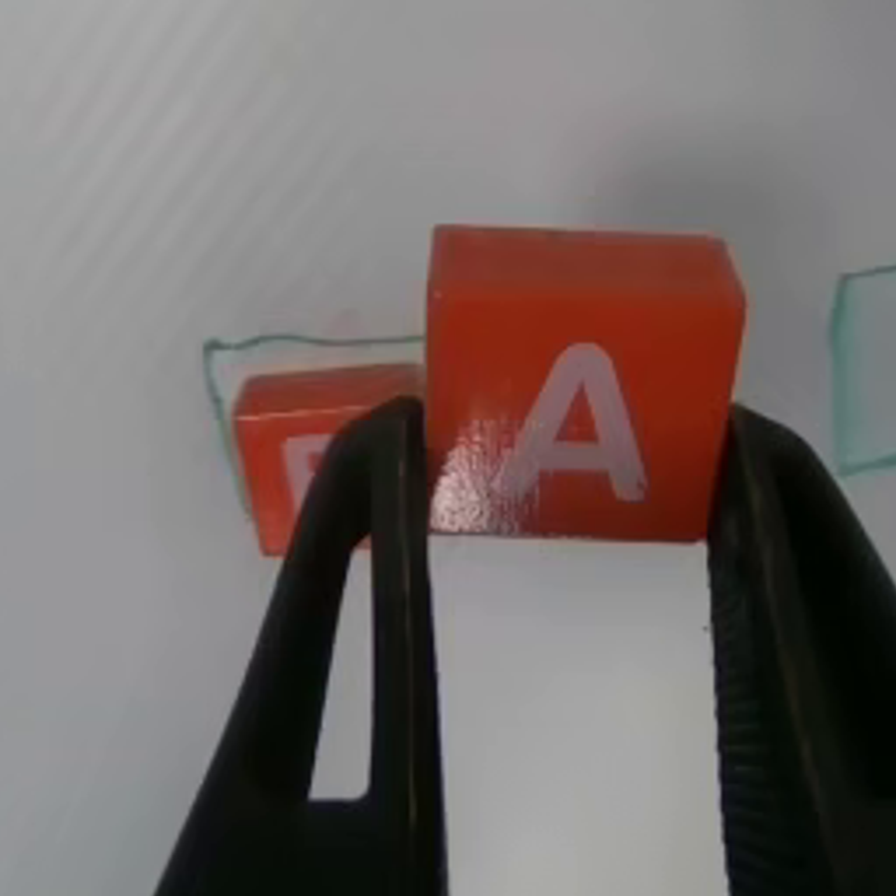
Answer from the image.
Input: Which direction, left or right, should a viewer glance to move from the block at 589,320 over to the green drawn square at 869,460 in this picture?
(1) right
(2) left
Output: (1) right
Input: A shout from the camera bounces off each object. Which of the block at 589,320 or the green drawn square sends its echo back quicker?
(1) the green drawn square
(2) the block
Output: (2) the block
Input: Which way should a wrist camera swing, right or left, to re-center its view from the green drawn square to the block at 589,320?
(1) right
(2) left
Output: (2) left
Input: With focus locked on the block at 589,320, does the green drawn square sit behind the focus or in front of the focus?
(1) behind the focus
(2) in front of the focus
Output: (1) behind the focus
